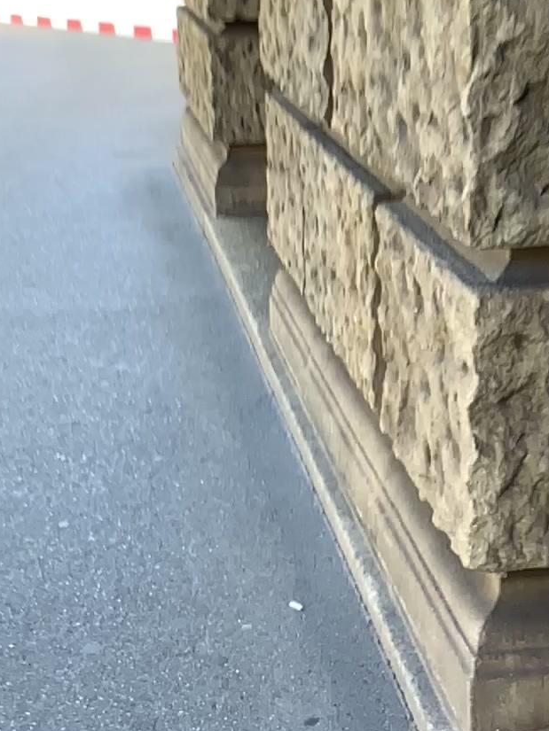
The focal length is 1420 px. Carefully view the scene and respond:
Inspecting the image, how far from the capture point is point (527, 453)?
2.11 meters

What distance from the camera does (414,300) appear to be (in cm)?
236

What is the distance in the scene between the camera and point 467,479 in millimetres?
2154

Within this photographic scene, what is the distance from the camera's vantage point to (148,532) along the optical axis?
320 centimetres

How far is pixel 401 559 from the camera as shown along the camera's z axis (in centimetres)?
261

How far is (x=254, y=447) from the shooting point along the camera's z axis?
3639mm

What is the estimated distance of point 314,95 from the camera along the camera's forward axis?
10.1 feet

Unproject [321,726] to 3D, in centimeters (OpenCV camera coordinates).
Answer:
(8, 60, 243)

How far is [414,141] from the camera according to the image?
2.27 meters

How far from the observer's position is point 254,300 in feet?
15.4
